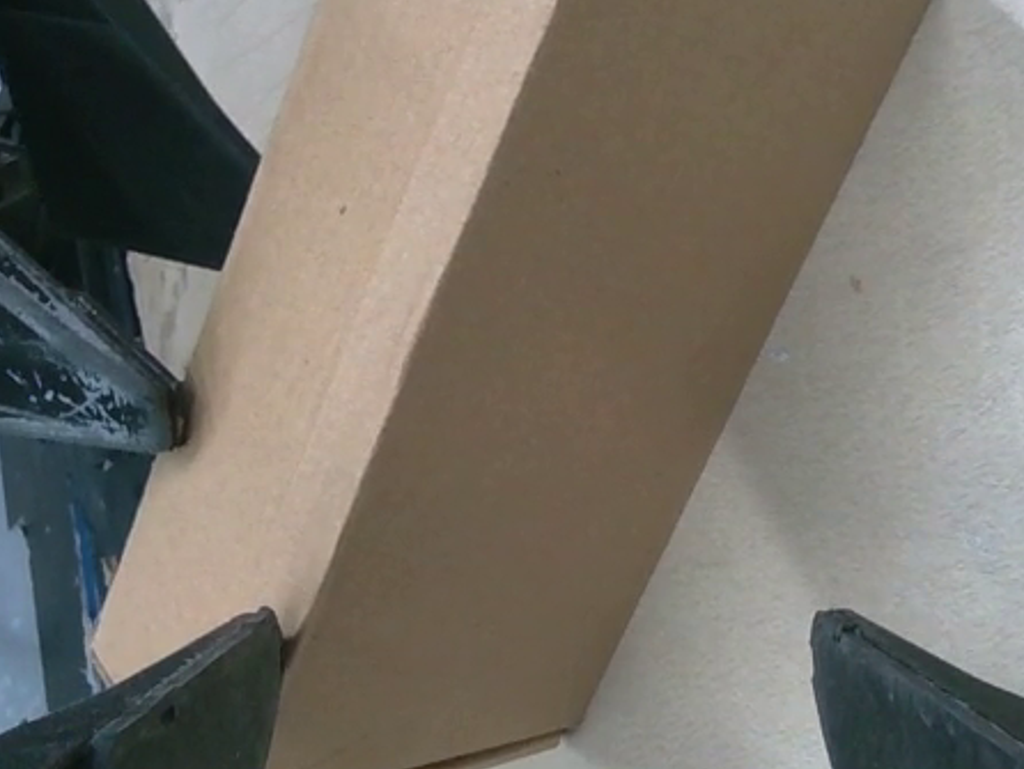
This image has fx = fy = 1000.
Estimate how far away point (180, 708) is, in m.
0.107
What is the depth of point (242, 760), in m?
0.127
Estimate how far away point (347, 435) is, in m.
0.146
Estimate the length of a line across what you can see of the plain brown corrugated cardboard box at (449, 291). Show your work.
Physical size ≈ 10.1 cm
Opposite edges: (253, 200), (724, 419)
Size in pixels = √((724 - 253)² + (419 - 200)²) = 519 px
